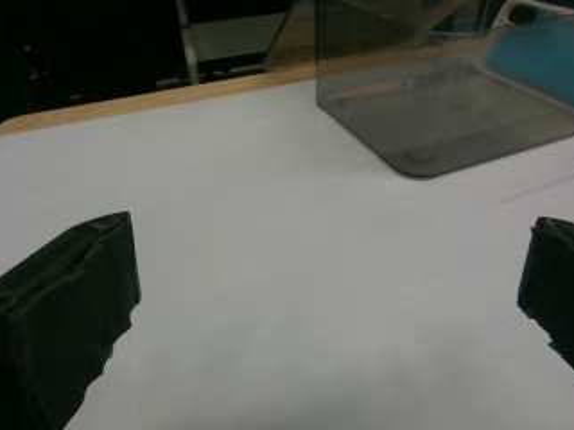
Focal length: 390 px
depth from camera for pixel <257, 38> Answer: about 168.7cm
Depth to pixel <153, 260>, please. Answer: about 22.5cm
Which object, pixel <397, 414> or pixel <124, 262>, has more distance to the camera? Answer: pixel <397, 414>
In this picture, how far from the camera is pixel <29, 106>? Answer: about 116.8cm
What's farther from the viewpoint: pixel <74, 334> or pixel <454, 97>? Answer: pixel <454, 97>
